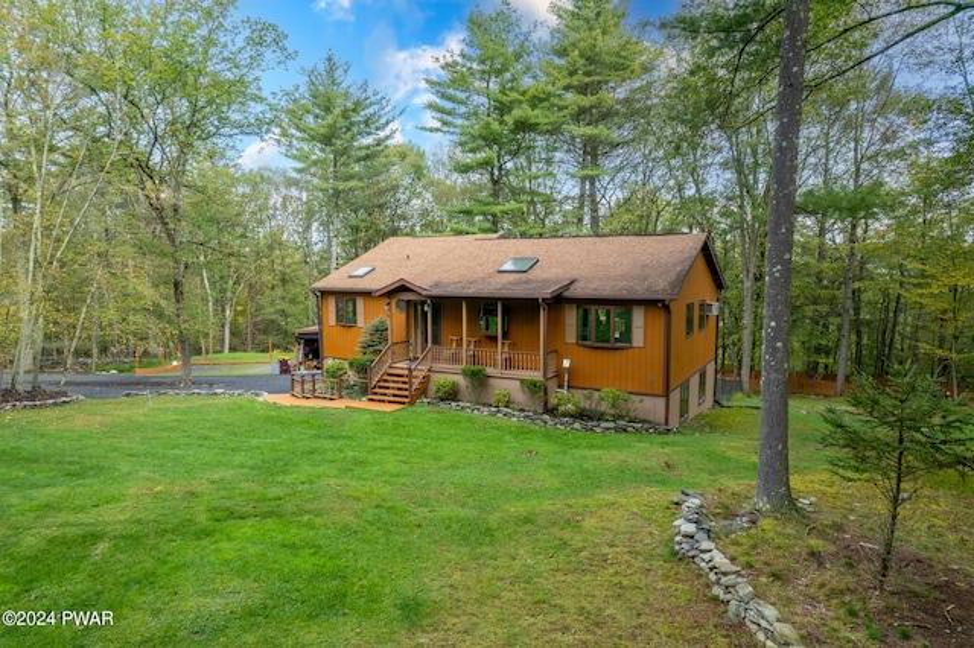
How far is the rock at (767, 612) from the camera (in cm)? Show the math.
Edge pixels: (751, 600), (779, 621)
Physical span ≈ 28.7 cm
Span in pixels = √((779 - 751)² + (621 - 600)²) = 35 px
Focal length ≈ 490 px
Distance = focal length × physical span / span in pixels = 490 × 28.7 / 35 = 401.8 cm
